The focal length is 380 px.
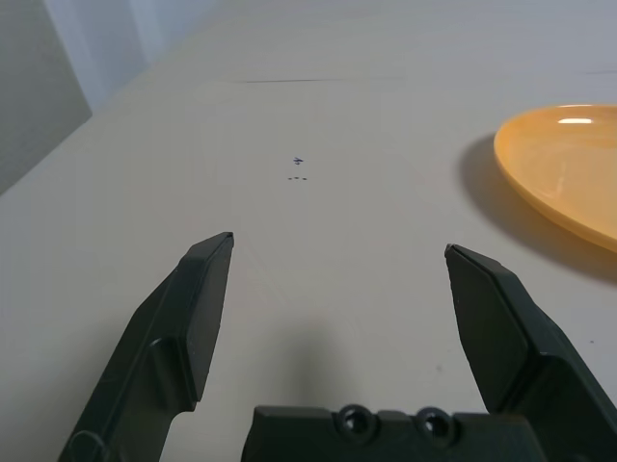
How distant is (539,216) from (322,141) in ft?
0.558

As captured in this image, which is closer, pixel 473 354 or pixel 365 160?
pixel 473 354

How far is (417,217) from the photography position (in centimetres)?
23.8

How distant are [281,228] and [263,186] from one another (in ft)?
0.170

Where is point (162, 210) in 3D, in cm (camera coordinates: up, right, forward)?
(1.6, -10.2, 26.7)

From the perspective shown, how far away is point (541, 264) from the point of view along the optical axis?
20.5cm

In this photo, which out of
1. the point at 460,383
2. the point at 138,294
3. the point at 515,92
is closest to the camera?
the point at 460,383

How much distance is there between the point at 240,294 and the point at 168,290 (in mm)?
116

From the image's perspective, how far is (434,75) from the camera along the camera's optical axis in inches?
15.74

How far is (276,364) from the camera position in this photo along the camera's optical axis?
0.555ft

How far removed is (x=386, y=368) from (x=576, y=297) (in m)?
0.105

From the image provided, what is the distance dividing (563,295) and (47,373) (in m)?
0.248

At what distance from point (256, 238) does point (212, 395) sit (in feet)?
0.332

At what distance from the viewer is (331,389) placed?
15.8 cm

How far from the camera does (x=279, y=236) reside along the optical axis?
23.8 cm

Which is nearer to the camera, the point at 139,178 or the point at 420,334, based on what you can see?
the point at 420,334

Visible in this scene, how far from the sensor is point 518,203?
244mm

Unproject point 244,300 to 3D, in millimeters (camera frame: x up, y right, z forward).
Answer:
(-36, -33, 200)

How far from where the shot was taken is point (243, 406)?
6.10 inches

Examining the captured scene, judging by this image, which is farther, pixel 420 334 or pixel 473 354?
pixel 420 334

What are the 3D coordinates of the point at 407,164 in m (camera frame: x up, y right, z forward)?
(0.052, 0.074, 0.283)

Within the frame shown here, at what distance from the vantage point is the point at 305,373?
165 mm

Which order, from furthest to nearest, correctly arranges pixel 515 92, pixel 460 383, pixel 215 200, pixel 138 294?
1. pixel 515 92
2. pixel 215 200
3. pixel 138 294
4. pixel 460 383
